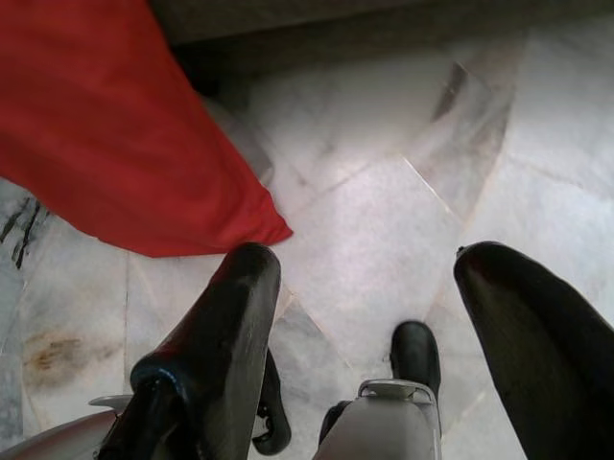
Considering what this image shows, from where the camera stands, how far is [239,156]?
60.9 centimetres

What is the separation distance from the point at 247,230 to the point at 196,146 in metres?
0.20

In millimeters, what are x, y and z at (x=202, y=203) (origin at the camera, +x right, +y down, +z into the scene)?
(-146, -31, 550)

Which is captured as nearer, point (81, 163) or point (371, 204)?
point (81, 163)

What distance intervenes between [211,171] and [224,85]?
0.34 meters

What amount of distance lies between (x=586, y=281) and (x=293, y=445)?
0.54 meters

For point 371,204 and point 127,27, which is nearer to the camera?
point 127,27

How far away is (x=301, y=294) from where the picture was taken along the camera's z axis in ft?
2.21

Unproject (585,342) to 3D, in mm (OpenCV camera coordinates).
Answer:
(45, 19, 61)

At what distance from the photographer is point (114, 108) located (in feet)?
1.22

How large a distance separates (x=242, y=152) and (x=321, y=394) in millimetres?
456

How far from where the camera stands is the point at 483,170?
24.57 inches

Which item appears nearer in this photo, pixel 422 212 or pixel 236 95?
pixel 422 212

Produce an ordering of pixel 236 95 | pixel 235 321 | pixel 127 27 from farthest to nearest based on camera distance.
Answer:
1. pixel 236 95
2. pixel 127 27
3. pixel 235 321

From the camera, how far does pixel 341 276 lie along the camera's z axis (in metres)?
0.66

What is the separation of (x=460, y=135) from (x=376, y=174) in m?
0.15

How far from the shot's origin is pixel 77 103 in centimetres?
35.2

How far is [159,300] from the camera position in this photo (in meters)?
0.75

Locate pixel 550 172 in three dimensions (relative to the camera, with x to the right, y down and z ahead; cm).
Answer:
(38.1, -8.4, 60.1)

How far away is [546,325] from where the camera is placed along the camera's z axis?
67 millimetres

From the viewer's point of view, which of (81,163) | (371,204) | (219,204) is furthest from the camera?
(371,204)

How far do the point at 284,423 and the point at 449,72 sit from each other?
647 millimetres

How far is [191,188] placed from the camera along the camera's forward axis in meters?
0.52
